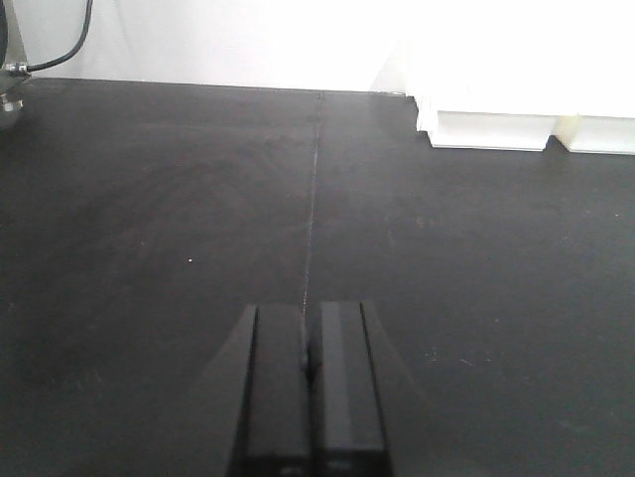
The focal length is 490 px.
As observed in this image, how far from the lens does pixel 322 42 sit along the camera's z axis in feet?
2.379

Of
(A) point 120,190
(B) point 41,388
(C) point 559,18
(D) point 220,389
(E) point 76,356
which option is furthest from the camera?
(C) point 559,18

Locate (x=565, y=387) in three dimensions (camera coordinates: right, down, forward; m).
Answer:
(0.157, 0.103, 0.302)

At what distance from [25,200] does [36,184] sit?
0.032m

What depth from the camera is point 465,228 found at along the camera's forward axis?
0.442 meters

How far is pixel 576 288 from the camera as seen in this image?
0.378m

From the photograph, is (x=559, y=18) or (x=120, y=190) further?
(x=559, y=18)

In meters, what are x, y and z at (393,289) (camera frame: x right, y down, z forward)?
(0.065, 0.055, 0.369)

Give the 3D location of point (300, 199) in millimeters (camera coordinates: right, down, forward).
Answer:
(-7, -17, 476)

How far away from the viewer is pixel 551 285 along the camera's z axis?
379mm

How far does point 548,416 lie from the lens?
28.4 centimetres

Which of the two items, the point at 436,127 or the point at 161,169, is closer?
the point at 161,169

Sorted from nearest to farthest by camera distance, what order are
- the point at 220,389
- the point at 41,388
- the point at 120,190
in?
the point at 220,389 → the point at 41,388 → the point at 120,190

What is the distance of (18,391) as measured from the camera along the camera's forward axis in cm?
28.3

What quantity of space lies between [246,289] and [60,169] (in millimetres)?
276

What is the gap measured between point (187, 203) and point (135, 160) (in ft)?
0.367

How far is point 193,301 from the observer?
35.1cm

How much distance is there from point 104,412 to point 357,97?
1.871 ft

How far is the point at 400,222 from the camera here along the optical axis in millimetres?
447

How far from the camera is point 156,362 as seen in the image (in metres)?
0.305

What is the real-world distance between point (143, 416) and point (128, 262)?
142 millimetres

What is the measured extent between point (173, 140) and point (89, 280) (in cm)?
25.6

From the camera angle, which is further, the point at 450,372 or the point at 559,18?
the point at 559,18
